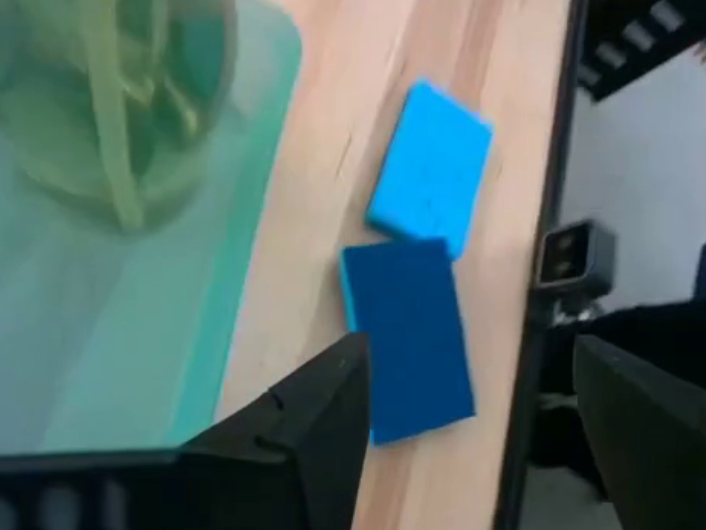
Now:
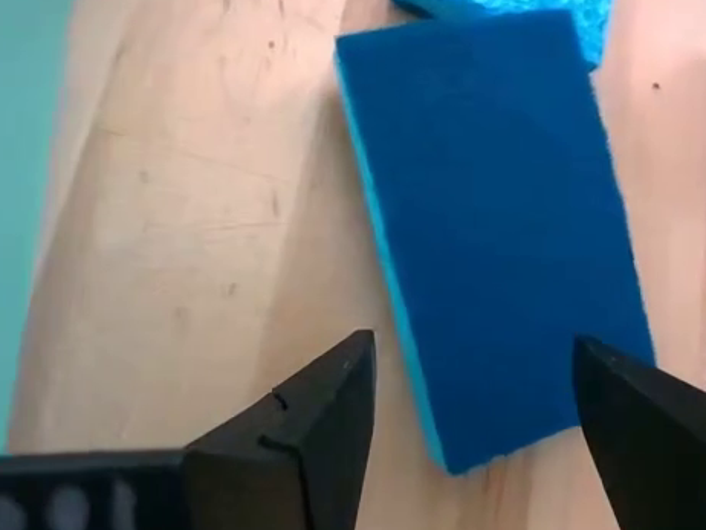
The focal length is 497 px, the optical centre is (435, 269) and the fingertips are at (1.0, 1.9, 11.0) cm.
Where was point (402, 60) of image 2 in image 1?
[369, 260]
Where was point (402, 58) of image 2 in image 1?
[369, 259]
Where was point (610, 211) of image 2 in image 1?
[456, 332]
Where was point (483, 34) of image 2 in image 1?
[406, 252]
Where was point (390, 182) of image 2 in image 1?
[362, 318]
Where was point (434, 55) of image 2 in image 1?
[382, 258]
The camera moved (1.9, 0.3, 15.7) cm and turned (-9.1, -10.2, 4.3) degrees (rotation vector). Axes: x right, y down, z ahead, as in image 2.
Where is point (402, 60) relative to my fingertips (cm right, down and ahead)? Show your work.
In image 1: (369, 260)
Lens distortion: small
With the camera's turn undone = (369, 260) rotated by (9.1, 10.2, -4.3) degrees = (454, 182)
Shift in y = 182 − 60 = 122 px
Pixels from centre = 182 − 269 = -87 px
Depth = (focal length × move down − pixels from centre × move ahead) ÷ shift = (497 × 0.3 − (-87) × 15.7) ÷ 122 = (149.1 − (-1365.9)) ÷ 122 = 1515 ÷ 122 = 12.4 cm
Right of the camera = (x − centre x) × depth ÷ focal length = (402 − 435) × 12.4 ÷ 497 = -0.8 cm
Down from the camera = (y − centre y) × depth ÷ focal length = (60 − 269) × 12.4 ÷ 497 = -5.2 cm
Offset = (right, down, depth) − fingertips = (-0.8, -5.2, 12.4) − (1.0, 1.9, 11.0) = (-1.8, -7.1, 1.4) cm
Between the fingers? no
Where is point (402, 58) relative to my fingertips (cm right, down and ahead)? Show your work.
In image 1: (369, 259)
Lens distortion: small
With the camera's turn undone = (369, 259) rotated by (9.1, 10.2, -4.3) degrees = (454, 181)
Shift in y = 181 − 58 = 123 px
Pixels from centre = 181 − 269 = -88 px
Depth = (focal length × move down − pixels from centre × move ahead) ÷ shift = (497 × 0.3 − (-88) × 15.7) ÷ 123 = (149.1 − (-1381.6)) ÷ 123 = 1530.7 ÷ 123 = 12.4 cm
Right of the camera = (x − centre x) × depth ÷ focal length = (402 − 435) × 12.4 ÷ 497 = -0.8 cm
Down from the camera = (y − centre y) × depth ÷ focal length = (58 − 269) × 12.4 ÷ 497 = -5.3 cm
Offset = (right, down, depth) − fingertips = (-0.8, -5.3, 12.4) − (1.0, 1.9, 11.0) = (-1.8, -7.2, 1.4) cm
Between the fingers? no
